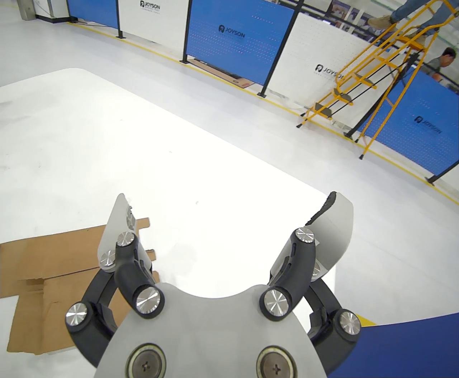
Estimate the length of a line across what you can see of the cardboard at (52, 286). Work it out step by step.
True span: about 15.2 cm
Edges: (52, 234), (52, 351)
Span in pixels = 351 - 234 = 117 px
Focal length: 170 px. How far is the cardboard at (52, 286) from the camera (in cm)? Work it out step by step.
Distance from the camera = focal length * true span / span in pixels = 170 * 15.2 / 117 = 22.1 cm
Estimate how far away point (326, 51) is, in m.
1.95
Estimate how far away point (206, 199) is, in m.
0.36
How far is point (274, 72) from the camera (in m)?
2.37
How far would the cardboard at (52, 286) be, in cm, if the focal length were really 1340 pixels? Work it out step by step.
Distance from the camera = focal length * true span / span in pixels = 1340 * 15.2 / 117 = 174.1 cm
